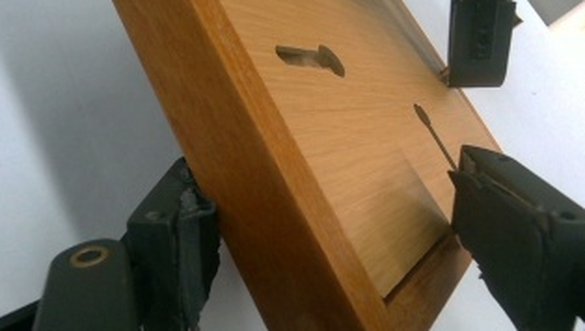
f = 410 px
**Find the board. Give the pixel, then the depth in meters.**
(313,106), 0.083 m

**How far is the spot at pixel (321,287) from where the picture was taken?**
0.065 m

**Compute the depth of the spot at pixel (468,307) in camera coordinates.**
0.169 m

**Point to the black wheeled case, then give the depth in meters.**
No black wheeled case visible

